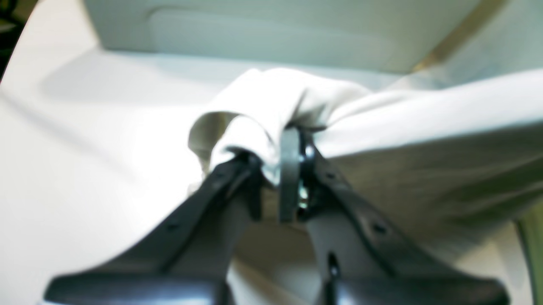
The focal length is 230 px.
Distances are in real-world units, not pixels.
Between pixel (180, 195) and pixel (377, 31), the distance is 20 in.
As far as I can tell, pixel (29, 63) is 16 in from the camera.
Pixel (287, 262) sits 13 in from the camera.
